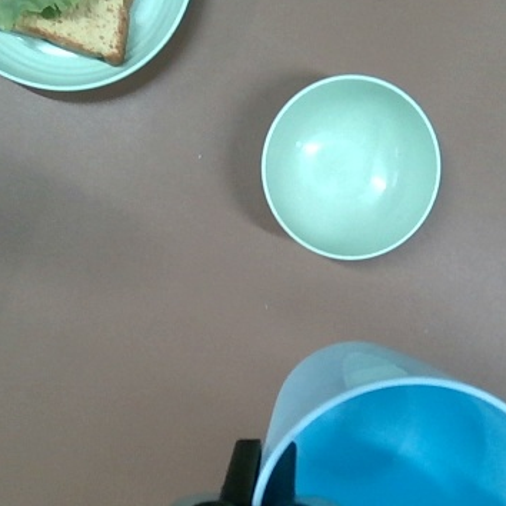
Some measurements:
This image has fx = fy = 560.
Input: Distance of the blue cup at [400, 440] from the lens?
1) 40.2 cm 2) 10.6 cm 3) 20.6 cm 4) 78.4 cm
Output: 3
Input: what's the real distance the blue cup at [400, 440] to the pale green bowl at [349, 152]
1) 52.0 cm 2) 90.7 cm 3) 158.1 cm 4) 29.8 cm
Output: 4
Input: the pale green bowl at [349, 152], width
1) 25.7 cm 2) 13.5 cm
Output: 2
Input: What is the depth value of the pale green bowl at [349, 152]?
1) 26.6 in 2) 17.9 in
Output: 2
